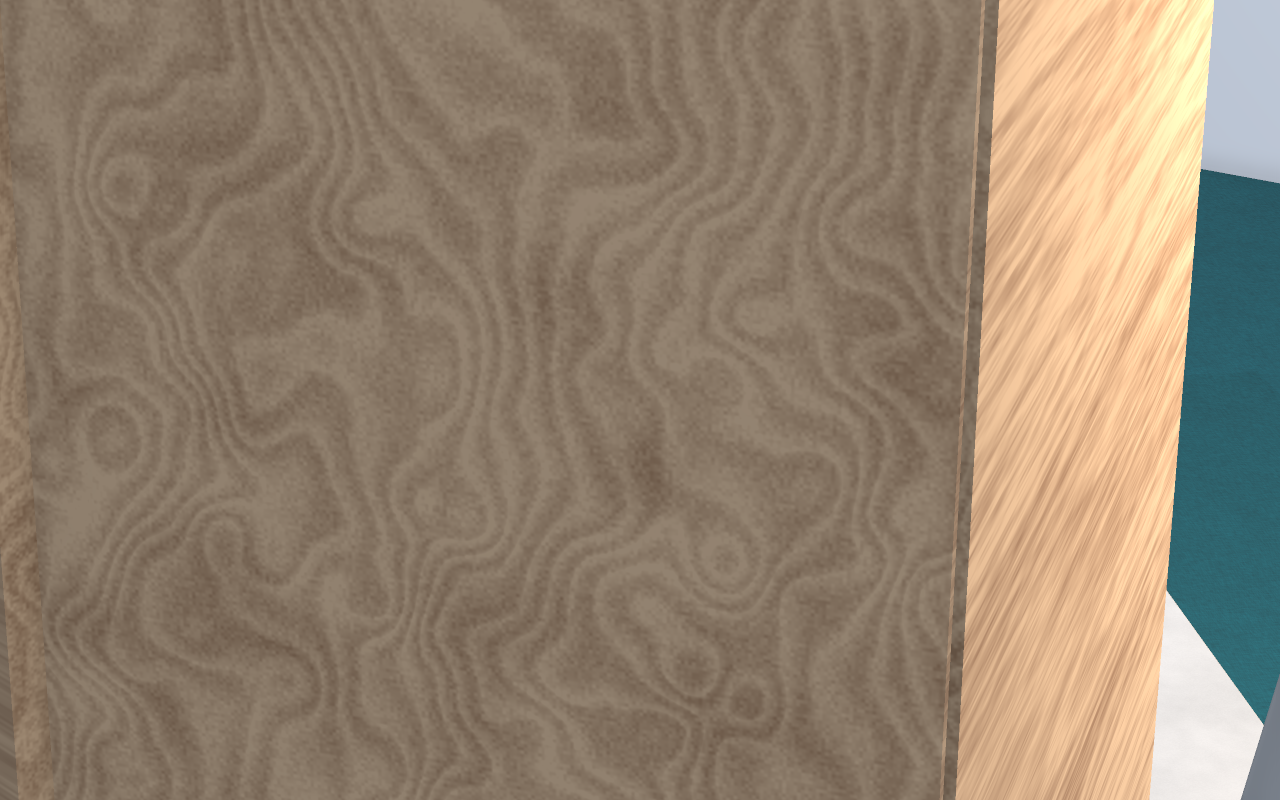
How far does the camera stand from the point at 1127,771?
1247 mm

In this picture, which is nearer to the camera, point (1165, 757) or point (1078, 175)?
point (1078, 175)

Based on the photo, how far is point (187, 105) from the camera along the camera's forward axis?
862mm

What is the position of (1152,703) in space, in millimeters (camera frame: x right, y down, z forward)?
(209, 124, 1301)

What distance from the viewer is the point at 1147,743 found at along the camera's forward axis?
4.270ft

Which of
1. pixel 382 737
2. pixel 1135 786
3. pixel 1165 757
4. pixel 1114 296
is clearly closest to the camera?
pixel 382 737

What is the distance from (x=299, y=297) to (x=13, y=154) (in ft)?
0.30

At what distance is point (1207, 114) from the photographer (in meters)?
4.67

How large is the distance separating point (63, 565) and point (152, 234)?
0.11 m

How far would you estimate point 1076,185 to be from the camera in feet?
3.09

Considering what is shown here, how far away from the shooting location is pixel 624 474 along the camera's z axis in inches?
33.94

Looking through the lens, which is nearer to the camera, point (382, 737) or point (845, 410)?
point (845, 410)

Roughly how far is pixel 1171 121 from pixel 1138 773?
0.29m

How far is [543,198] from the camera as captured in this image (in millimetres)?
840

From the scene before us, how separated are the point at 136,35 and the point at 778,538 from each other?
220 mm

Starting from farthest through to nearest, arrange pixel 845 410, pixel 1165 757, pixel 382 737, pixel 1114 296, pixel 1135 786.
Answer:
pixel 1165 757, pixel 1135 786, pixel 1114 296, pixel 382 737, pixel 845 410

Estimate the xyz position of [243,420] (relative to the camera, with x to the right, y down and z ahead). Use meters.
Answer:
(-0.111, 0.006, 0.893)

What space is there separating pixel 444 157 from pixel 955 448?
0.15 metres

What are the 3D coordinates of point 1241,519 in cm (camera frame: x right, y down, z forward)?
(67.0, 13.3, 354.9)

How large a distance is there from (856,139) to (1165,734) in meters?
0.84

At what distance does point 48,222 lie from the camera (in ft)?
2.92

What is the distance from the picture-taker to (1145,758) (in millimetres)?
1301
